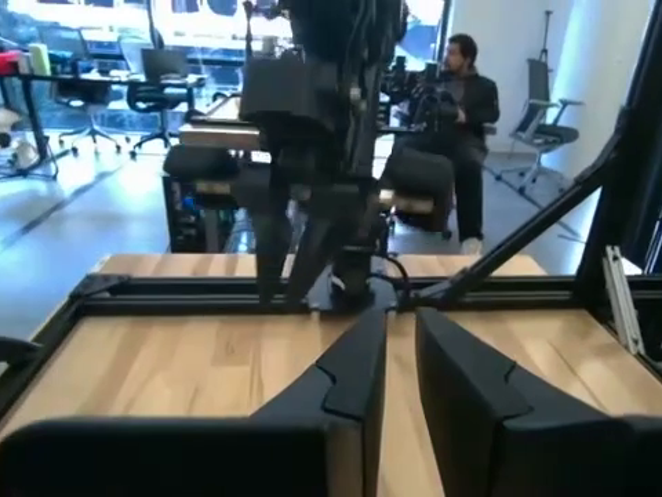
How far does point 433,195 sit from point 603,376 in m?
0.426

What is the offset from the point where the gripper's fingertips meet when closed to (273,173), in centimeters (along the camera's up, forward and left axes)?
(6.8, 18.3, 5.4)

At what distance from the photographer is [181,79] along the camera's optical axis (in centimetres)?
387.9

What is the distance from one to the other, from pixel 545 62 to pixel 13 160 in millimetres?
4726

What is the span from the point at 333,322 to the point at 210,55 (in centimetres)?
403.5

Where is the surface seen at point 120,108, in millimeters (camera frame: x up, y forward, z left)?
(1263, 4160, 1890)

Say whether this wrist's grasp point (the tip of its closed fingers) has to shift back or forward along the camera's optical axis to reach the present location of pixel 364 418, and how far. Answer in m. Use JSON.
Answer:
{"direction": "back", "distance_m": 0.050}

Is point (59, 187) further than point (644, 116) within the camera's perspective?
Yes

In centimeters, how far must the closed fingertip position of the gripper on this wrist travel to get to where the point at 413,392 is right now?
42.3

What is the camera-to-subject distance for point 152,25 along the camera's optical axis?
3984 millimetres

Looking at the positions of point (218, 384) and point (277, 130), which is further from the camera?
point (218, 384)

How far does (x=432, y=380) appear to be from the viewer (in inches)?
3.37

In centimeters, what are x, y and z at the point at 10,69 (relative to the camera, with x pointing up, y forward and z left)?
(142.8, 373.7, 255.6)

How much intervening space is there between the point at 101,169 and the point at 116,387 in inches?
163.76

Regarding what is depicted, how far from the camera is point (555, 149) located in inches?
164.51

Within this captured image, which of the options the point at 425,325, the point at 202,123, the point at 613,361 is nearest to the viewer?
the point at 425,325

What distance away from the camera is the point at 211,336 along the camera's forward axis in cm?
58.8

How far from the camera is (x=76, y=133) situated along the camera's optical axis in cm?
416.9

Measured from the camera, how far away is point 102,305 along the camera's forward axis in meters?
0.625

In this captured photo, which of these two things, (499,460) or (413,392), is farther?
(413,392)

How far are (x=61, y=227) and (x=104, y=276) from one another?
271.3cm

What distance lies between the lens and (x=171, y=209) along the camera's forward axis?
8.054 feet

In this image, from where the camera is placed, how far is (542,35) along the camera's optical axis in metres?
4.235

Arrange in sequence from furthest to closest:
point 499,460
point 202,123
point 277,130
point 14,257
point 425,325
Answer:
point 14,257 → point 202,123 → point 277,130 → point 425,325 → point 499,460

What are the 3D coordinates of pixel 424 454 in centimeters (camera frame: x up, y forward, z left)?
(-19.9, 42.2, -9.0)

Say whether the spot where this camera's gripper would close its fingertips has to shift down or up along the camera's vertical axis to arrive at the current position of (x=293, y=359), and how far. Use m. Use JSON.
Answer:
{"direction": "down", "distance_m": 0.116}

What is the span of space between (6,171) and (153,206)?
1.394 metres
